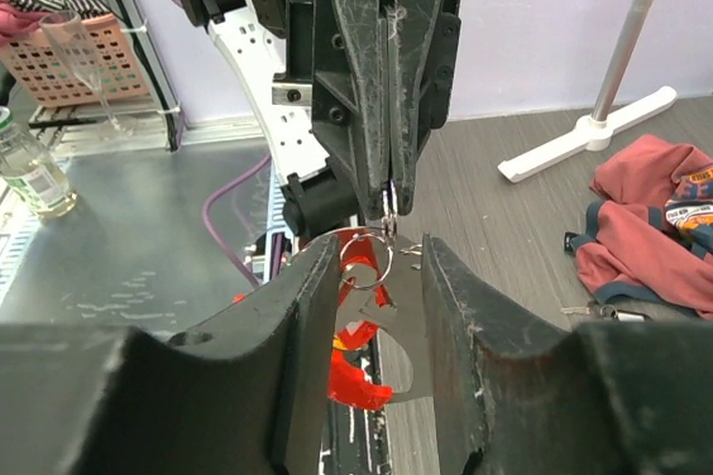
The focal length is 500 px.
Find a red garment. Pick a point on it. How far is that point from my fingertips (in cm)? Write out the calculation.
Where the fingertips would meet: at (379, 245), depth: about 14.9 cm
Red garment: at (680, 221), depth: about 60.6 cm
Forward = object depth - fingertip depth = 60.6 - 14.9 = 45.7 cm
Right of the fingertips: about 36.4 cm
Down from the fingertips: about 2.6 cm
Distance = sqrt(forward^2 + right^2 + down^2) = sqrt(45.7^2 + 36.4^2 + 2.6^2) = 58.5 cm
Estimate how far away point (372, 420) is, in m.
0.510
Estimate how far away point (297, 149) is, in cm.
54.3
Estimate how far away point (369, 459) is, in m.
0.484
